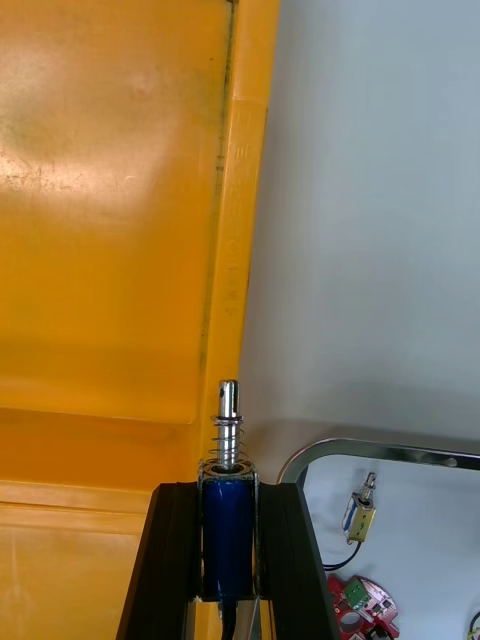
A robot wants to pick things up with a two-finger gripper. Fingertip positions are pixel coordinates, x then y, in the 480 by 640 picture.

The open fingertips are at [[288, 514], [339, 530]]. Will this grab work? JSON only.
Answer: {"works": false, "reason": "finger_hits_object"}

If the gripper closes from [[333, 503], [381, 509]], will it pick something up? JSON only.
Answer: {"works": true}

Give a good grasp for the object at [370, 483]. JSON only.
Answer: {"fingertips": [[336, 497], [381, 509]]}

